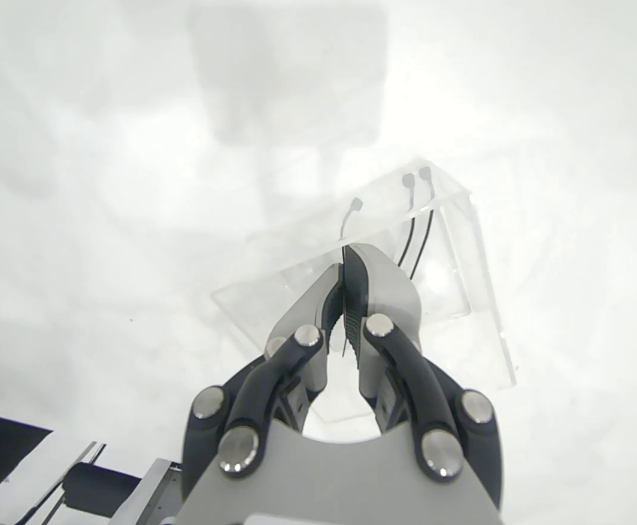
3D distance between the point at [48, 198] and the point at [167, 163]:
6.5 centimeters
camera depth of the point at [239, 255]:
14.2 centimeters
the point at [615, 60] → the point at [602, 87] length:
0.8 centimeters
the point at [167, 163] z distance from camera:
12.2 centimeters
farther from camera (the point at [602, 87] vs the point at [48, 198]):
the point at [48, 198]
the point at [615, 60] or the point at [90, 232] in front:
the point at [615, 60]
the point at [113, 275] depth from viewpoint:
15.9 centimeters
